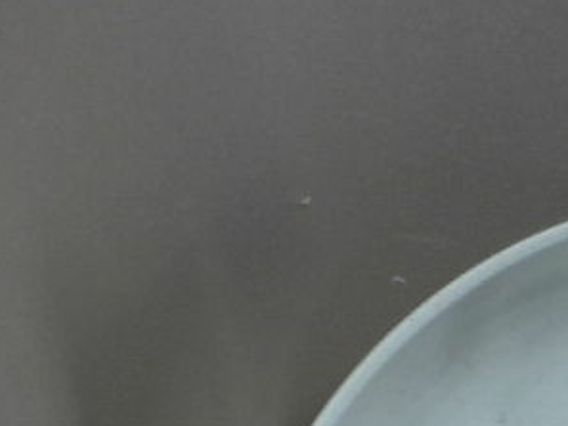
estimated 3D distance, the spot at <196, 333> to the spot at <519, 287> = 0.064 m
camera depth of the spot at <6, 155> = 0.178 m
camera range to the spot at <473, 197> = 0.195 m
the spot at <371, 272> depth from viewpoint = 0.189 m
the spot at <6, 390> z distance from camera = 0.172 m
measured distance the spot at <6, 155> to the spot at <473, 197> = 0.099 m
